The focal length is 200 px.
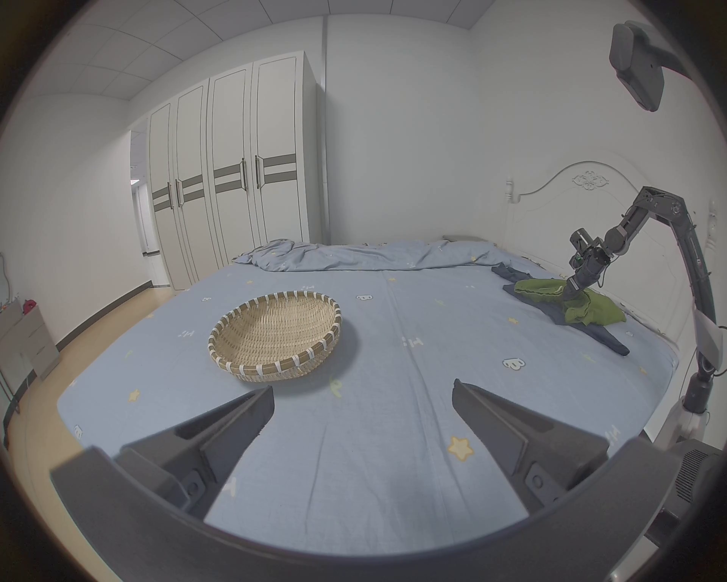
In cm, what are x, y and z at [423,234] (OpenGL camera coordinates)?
(60.2, 57.5, -189.6)

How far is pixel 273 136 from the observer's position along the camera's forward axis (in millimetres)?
1061

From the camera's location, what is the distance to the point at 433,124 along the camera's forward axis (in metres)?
1.438

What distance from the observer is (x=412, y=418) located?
25.8 cm

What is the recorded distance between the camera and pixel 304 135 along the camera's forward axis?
3.615 feet

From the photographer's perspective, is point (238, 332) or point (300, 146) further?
point (300, 146)

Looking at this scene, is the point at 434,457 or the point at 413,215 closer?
the point at 434,457

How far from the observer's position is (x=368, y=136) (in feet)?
4.913

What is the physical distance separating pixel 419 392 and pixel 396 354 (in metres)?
0.101

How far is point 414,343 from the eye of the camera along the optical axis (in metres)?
0.419

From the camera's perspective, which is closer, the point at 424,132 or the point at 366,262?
the point at 366,262

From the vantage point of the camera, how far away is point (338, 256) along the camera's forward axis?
94.5cm

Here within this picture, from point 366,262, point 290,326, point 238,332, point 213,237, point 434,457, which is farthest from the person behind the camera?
point 213,237

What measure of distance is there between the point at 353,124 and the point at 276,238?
49.16 inches

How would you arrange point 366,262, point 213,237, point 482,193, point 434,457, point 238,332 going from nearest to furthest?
point 434,457 < point 238,332 < point 366,262 < point 213,237 < point 482,193

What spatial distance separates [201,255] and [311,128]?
55.08 inches

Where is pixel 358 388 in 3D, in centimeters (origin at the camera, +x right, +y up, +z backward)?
(-0.9, -16.5, -31.4)

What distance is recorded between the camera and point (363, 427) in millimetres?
247

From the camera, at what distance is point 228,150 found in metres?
1.060

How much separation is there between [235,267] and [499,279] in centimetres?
136.5

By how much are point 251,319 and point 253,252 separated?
76.6cm

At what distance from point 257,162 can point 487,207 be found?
2.003 m

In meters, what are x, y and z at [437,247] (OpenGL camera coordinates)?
(0.402, 0.238, -1.010)
